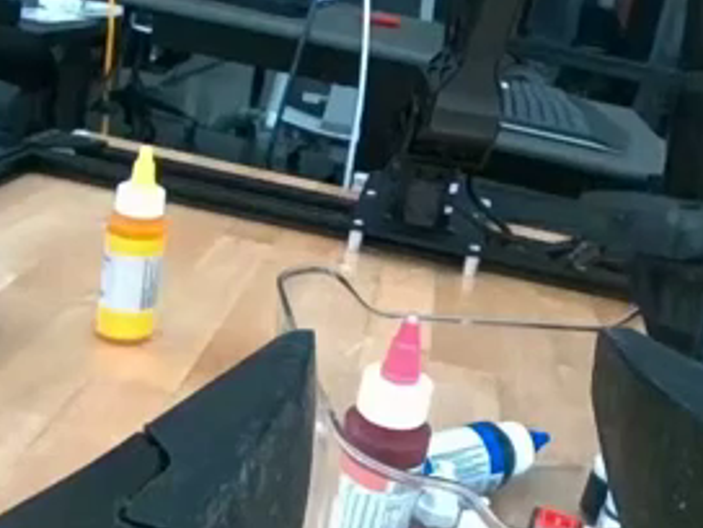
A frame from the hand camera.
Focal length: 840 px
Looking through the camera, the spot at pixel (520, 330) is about 0.646 meters away.
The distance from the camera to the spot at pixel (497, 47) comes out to 0.661 meters.
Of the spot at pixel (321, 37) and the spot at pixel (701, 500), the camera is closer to the spot at pixel (701, 500).
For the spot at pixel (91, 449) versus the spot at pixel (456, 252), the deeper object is the spot at pixel (456, 252).
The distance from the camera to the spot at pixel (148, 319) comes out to 0.515 meters.
